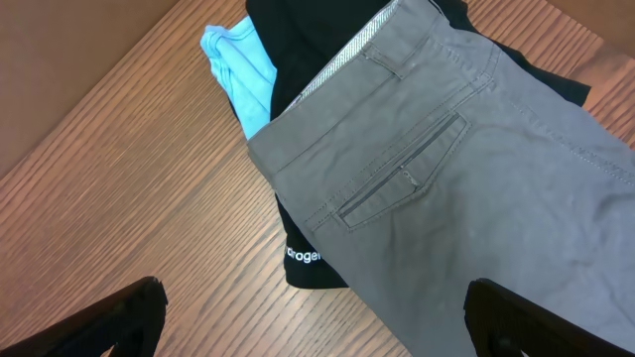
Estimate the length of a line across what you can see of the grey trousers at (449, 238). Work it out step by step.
Real size ~ 24.6 cm
Endpoints: (375, 312), (581, 108)
Size in the image = sqrt((581 - 375)**2 + (312 - 108)**2) = 290 px
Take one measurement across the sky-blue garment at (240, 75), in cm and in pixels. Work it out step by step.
Real size ~ 5.5 cm
Endpoints: (221, 86), (270, 61)
Size in the image = sqrt((270 - 221)**2 + (86 - 61)**2) = 55 px
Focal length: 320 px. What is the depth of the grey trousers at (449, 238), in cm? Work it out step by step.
Depth = focal length * real size / size in the image = 320 * 24.6 / 290 = 27.1 cm
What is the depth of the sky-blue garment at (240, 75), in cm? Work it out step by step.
Depth = focal length * real size / size in the image = 320 * 5.5 / 55 = 32.0 cm
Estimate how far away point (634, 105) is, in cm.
30.5
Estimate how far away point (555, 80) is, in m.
0.299
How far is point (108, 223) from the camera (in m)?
0.331
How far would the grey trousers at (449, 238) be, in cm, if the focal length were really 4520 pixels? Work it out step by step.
Depth = focal length * real size / size in the image = 4520 * 24.6 / 290 = 383.4 cm
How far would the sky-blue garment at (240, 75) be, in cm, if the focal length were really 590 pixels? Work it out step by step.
Depth = focal length * real size / size in the image = 590 * 5.5 / 55 = 59.0 cm
